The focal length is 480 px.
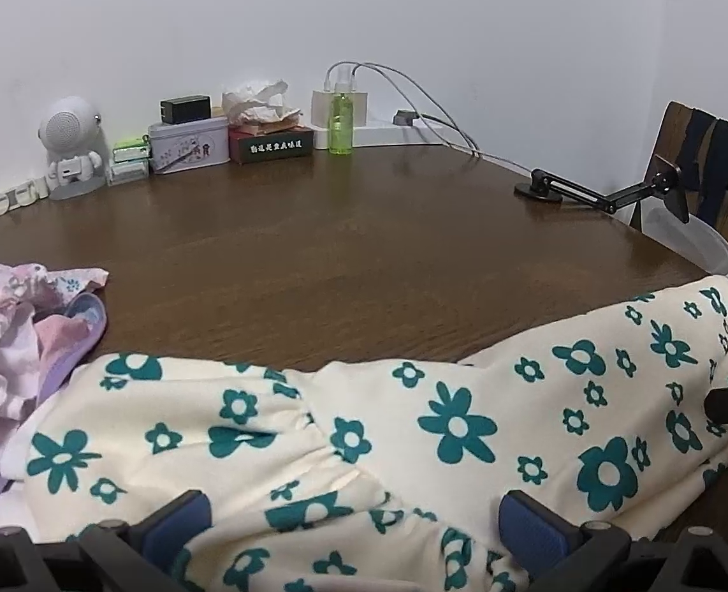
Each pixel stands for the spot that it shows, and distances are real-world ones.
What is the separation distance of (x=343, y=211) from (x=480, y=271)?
0.156 m

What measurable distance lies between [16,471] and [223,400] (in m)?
0.099

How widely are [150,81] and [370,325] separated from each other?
0.541m

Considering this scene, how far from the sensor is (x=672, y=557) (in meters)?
0.068

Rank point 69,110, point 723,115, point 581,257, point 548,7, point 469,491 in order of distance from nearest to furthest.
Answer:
point 469,491 → point 581,257 → point 69,110 → point 548,7 → point 723,115

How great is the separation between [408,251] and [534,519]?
28.6cm

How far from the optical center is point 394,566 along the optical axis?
0.127m

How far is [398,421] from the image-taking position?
0.173 meters

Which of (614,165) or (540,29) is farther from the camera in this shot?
(614,165)

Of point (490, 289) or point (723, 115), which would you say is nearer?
point (490, 289)

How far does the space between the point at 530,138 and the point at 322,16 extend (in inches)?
19.77

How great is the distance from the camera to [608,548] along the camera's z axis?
76mm

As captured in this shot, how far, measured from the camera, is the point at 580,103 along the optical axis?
95.9 cm

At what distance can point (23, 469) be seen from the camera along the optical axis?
0.151 meters

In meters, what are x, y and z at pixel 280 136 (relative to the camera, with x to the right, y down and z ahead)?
(-0.110, -0.220, 0.629)

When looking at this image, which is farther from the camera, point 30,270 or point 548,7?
point 548,7

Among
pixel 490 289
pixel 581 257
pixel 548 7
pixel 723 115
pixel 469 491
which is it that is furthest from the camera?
pixel 723 115

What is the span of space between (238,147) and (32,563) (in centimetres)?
60.6

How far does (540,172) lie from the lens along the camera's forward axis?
548mm

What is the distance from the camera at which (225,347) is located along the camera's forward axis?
0.256m

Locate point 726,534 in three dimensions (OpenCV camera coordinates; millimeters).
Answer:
(169, 99, 155)

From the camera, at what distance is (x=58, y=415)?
0.514ft

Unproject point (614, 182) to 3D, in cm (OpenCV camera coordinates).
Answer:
(64.7, -32.5, 112.7)
